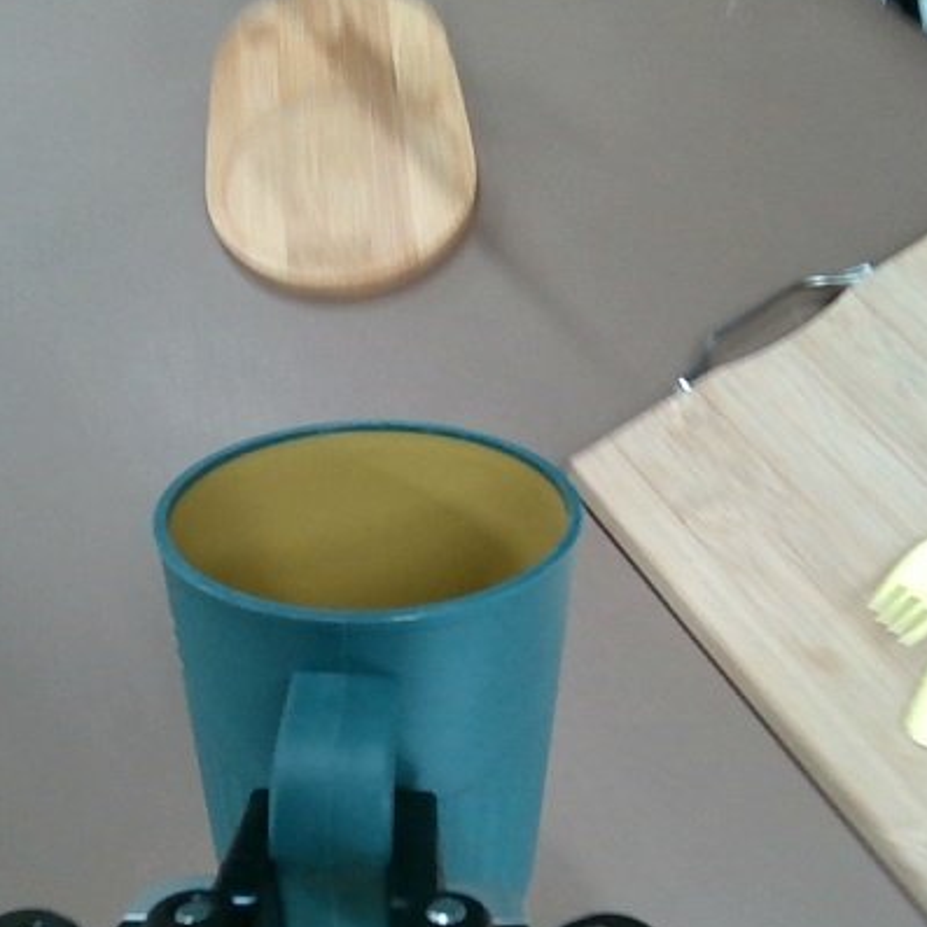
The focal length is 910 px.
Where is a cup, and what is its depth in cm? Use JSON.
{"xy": [372, 573], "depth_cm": 21.9}
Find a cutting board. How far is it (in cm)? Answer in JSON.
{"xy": [767, 493], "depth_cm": 36.1}
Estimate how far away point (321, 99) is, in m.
0.48
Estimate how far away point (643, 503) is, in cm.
36.3
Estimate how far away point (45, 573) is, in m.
0.39
